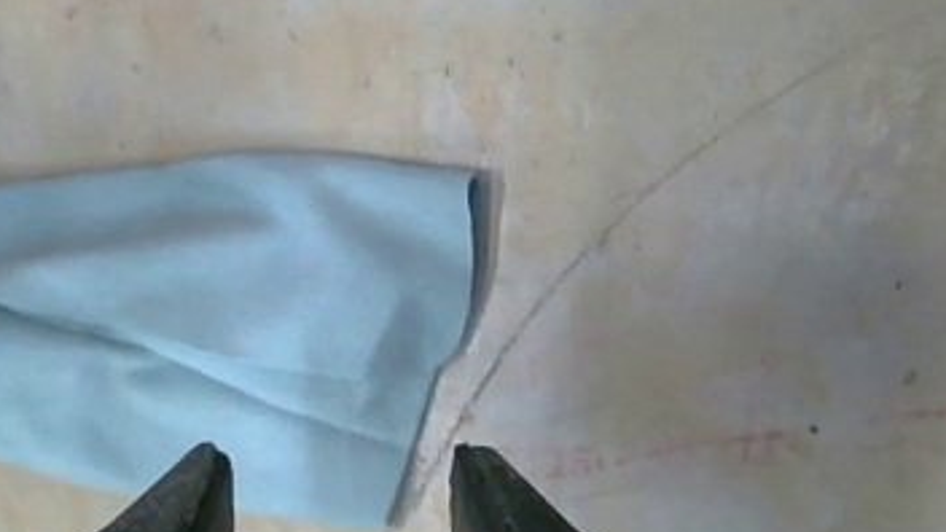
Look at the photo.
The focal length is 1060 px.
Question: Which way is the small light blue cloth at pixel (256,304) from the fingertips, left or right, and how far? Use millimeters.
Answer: 18 millimeters left, approximately.

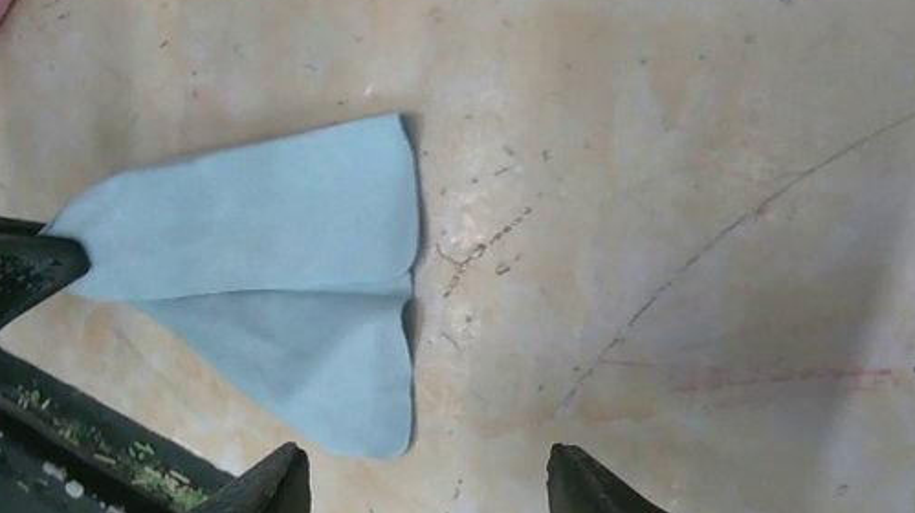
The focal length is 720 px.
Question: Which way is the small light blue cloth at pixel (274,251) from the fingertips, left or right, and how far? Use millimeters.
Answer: 47 millimeters left, approximately.

